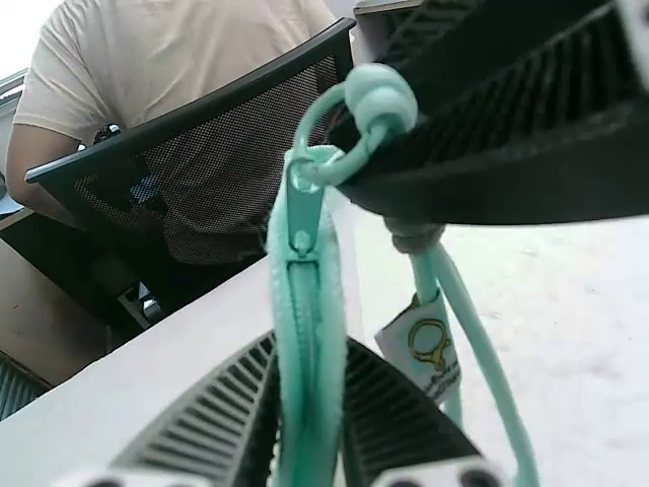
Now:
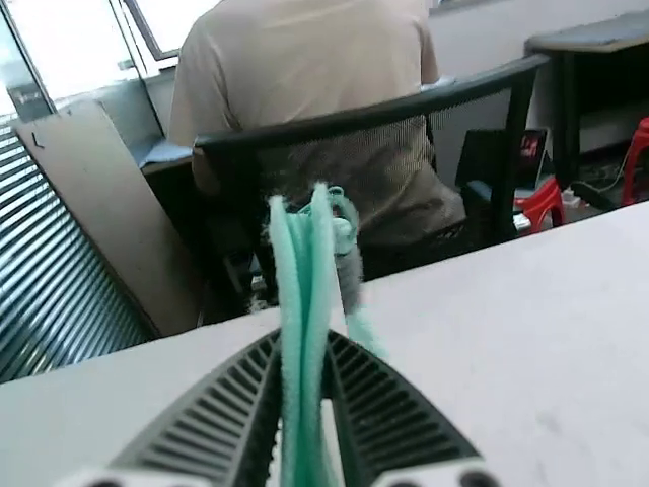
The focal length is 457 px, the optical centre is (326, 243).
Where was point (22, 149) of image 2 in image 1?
out of view
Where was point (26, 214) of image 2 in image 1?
out of view
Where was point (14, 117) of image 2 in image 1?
out of view
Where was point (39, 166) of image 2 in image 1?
out of view
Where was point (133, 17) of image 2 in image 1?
out of view
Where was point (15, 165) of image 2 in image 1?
out of view
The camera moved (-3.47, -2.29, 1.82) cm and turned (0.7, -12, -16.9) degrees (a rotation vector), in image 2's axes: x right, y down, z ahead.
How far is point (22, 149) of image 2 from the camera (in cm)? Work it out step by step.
Same point in image 1: out of view, so can't triangulate
Estimated depth ~ 102.5 cm
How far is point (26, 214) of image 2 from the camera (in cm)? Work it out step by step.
Same point in image 1: out of view, so can't triangulate
Estimated depth ~ 97.8 cm
